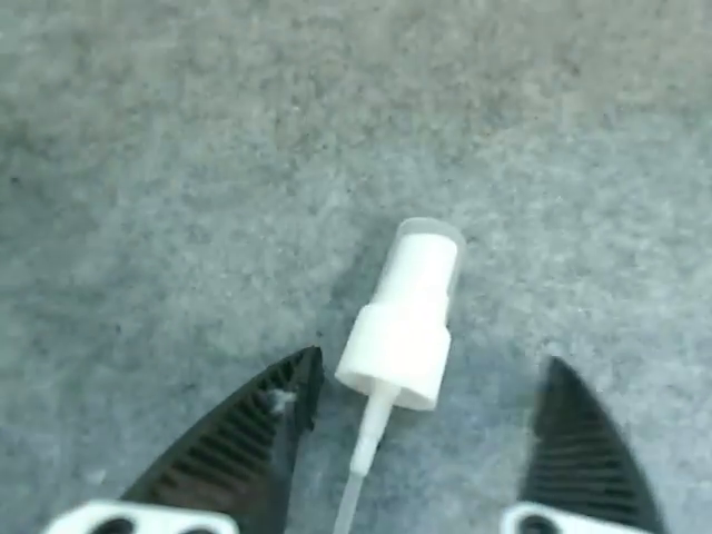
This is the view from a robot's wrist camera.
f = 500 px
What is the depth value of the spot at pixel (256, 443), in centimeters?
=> around 9.2 centimeters
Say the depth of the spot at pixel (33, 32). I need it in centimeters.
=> around 13.8 centimeters
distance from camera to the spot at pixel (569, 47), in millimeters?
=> around 155 millimeters
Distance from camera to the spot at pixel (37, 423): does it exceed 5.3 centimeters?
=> yep
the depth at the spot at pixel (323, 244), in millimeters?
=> around 127 millimeters
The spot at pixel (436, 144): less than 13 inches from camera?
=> yep
